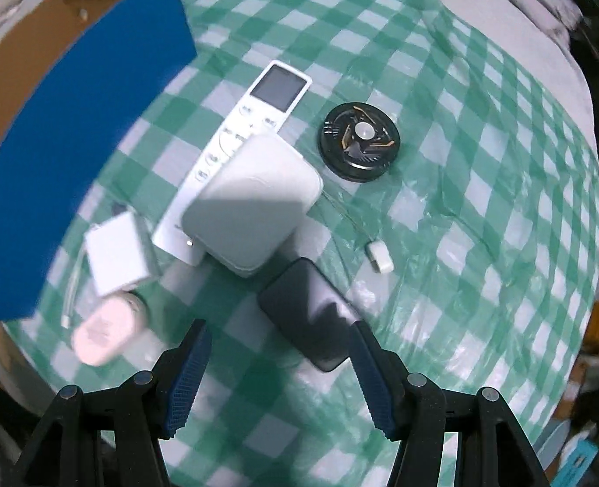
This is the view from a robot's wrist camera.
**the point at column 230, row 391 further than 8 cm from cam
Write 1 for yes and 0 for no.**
1

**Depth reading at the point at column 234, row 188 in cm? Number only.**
16.2

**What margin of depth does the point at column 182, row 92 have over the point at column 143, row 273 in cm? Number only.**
4.1

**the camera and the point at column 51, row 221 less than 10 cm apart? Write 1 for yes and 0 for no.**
0

